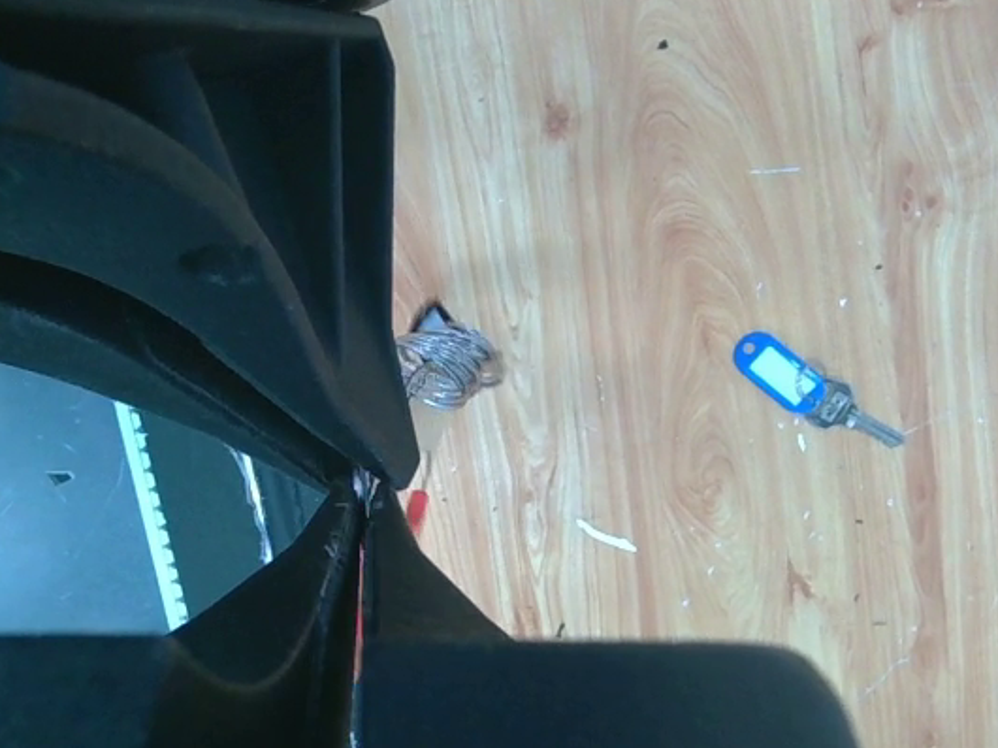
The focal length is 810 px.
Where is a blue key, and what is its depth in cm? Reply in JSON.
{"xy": [772, 368], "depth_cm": 39.0}
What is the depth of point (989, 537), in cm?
39.7
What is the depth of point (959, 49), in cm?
36.0
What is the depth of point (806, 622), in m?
0.415
